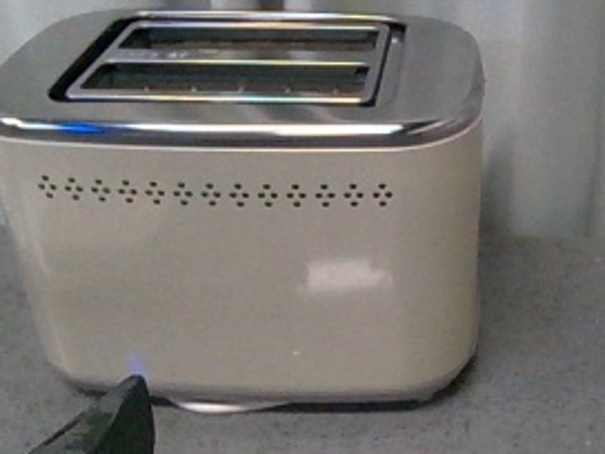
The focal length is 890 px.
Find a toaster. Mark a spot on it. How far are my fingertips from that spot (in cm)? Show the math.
Where the fingertips would meet: pixel (495, 401), depth ~ 10.0 cm
Toaster: pixel (239, 192), depth ~ 41.6 cm
Forward = object depth - fingertip depth = 41.6 - 10.0 = 31.6 cm
Right of the fingertips ~ -9.5 cm
Down from the fingertips ~ -2.7 cm
Distance = sqrt(forward**2 + right**2 + down**2) = sqrt(31.6**2 + (-9.5)**2 + (-2.7)**2) = 33.1 cm
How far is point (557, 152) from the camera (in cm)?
64.3
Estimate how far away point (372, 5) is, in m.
0.628
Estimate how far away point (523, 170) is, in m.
0.638
